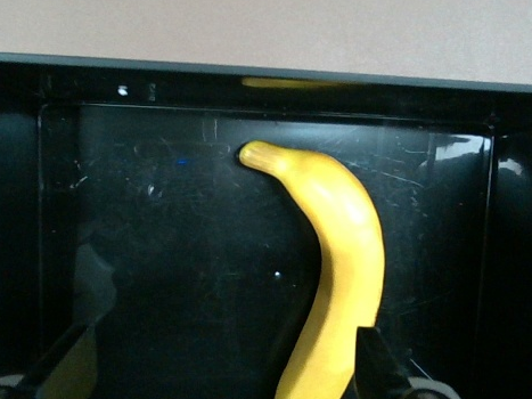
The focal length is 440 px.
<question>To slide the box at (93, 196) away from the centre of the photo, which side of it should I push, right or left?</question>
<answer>Right.</answer>
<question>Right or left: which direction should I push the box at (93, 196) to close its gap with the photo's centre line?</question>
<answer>Right.</answer>
